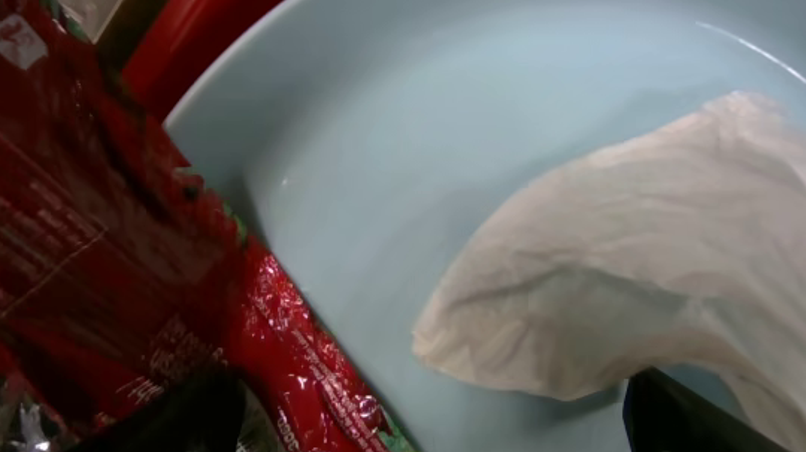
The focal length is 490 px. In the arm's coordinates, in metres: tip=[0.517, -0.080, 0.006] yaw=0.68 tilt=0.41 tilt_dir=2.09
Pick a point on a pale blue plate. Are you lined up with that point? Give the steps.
Pale blue plate: at (448, 99)
Where the gripper would land: (426, 374)
Gap right in the picture ≈ 0.004 m
Gap up in the picture ≈ 0.059 m
Picture right, in the arm's axes = (cos(yaw), sin(yaw)) = (cos(0.68), sin(0.68)) = (0.778, 0.629)
Picture up, in the arm's axes = (-sin(yaw), cos(yaw)) = (-0.629, 0.778)
Move = gap right · picture right + gap up · picture up = 0.004 · (0.778, 0.629) + 0.059 · (-0.629, 0.778) = (-0.034, 0.048) m
New position = tip + move = (0.517, -0.080) + (-0.034, 0.048) = (0.483, -0.032) m
Distance to move = √((-0.034)² + 0.048²) = 0.059 m
Lined up (within 0.02 m)? 0.059 ≥ 0.02, so no
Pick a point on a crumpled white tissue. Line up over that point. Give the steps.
Crumpled white tissue: at (657, 278)
Where the gripper would land: (426, 374)
Gap right in the picture ≈ 0.046 m
Gap up in the picture ≈ 0.022 m
Picture right, in the arm's axes = (cos(yaw), sin(yaw)) = (cos(0.68), sin(0.68)) = (0.778, 0.629)
Picture up, in the arm's axes = (-sin(yaw), cos(yaw)) = (-0.629, 0.778)
Move = gap right · picture right + gap up · picture up = 0.046 · (0.778, 0.629) + 0.022 · (-0.629, 0.778) = (0.022, 0.046) m
New position = tip + move = (0.517, -0.080) + (0.022, 0.046) = (0.539, -0.034) m
Distance to move = √(0.022² + 0.046²) = 0.051 m
Lined up before moving (within 0.02 m)? 0.051 ≥ 0.02, so no
